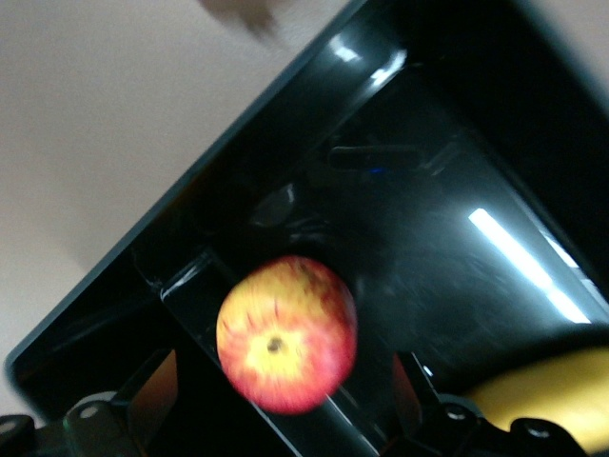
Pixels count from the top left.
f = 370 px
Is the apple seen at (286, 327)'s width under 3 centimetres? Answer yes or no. No
